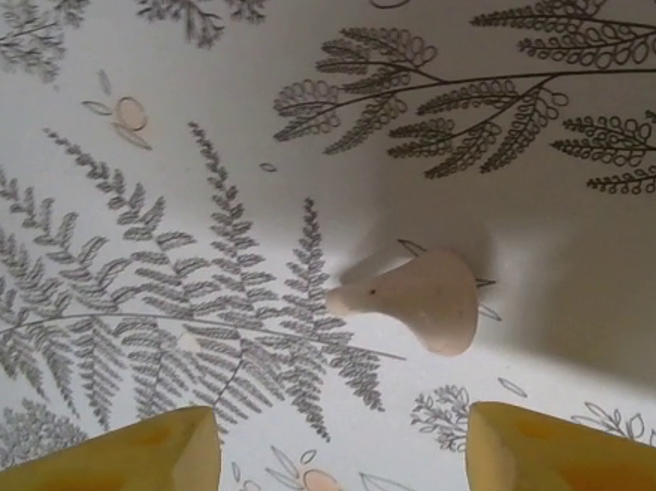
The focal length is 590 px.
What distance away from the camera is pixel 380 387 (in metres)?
0.125

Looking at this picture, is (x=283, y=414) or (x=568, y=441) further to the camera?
(x=283, y=414)

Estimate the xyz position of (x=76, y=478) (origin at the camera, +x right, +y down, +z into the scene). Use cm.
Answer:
(-3.1, 2.8, 7.3)

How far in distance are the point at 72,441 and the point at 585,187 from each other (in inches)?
7.13

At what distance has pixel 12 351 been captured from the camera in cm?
18.9

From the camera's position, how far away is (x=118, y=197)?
0.135 meters

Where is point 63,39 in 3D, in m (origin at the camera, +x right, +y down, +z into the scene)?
(-0.056, -0.044, 0.121)

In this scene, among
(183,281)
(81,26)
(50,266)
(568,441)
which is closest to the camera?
(568,441)

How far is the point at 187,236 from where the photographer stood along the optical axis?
0.131m

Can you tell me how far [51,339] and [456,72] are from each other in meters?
0.145

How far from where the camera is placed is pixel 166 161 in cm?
12.4

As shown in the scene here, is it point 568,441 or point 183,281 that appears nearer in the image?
point 568,441

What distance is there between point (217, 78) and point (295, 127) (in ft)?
0.059

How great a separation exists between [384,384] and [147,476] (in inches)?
2.50

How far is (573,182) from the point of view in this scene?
8.9cm

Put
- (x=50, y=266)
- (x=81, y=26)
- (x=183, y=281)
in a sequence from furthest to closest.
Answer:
(x=50, y=266) > (x=183, y=281) > (x=81, y=26)

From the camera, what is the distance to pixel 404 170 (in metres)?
0.100

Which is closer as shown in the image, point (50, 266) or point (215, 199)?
point (215, 199)

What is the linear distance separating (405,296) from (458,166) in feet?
0.080

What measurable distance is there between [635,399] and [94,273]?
12.5 cm

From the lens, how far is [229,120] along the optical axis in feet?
0.366

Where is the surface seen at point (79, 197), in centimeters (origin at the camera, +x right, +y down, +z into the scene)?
(-6.0, -1.2, 14.1)

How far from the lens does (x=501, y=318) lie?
105mm
